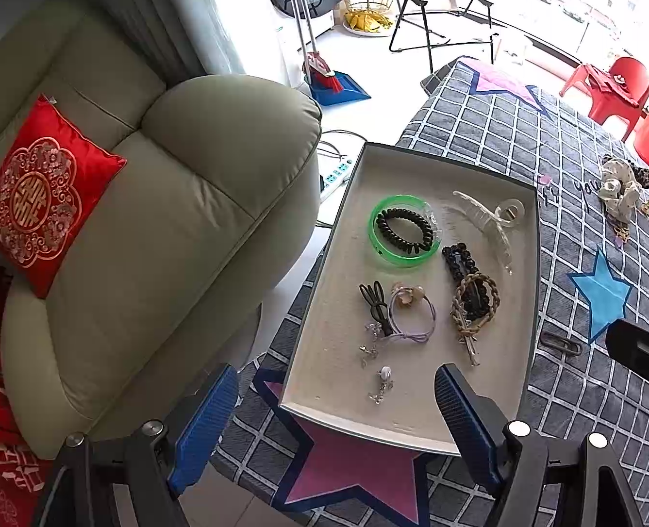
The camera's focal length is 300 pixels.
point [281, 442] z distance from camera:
247 millimeters
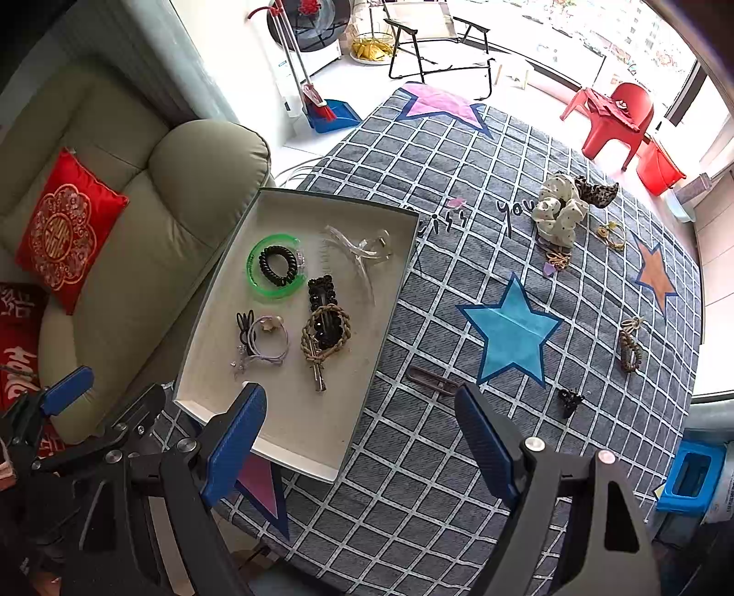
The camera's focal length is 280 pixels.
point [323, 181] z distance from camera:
361 millimeters
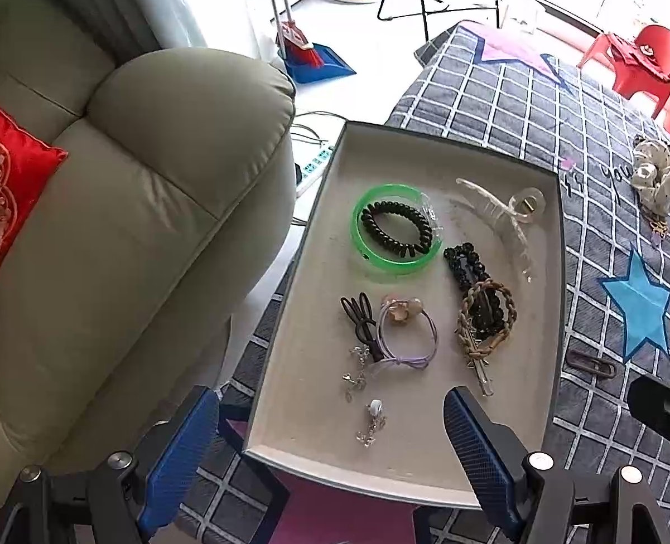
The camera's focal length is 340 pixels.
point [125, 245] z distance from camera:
414 millimeters
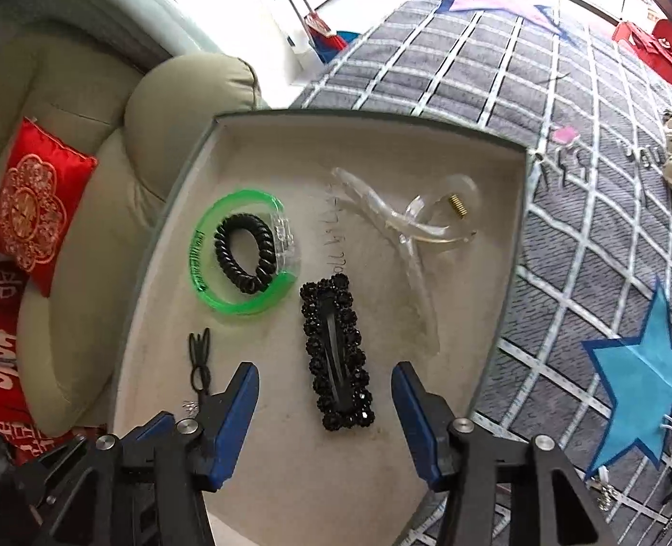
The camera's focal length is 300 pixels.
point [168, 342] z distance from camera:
190 millimeters
